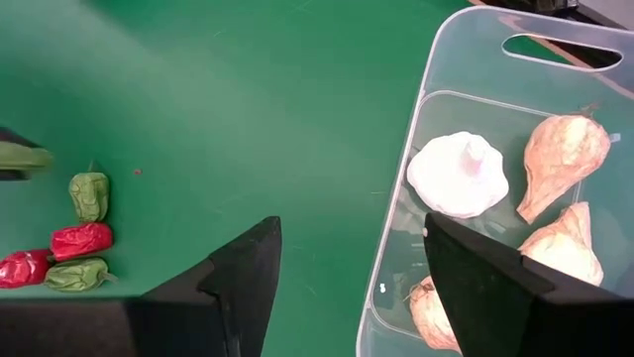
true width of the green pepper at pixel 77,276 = 2.3 centimetres.
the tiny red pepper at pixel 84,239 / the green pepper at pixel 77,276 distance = 2.5 centimetres.
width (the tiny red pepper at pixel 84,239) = 2.0 centimetres.
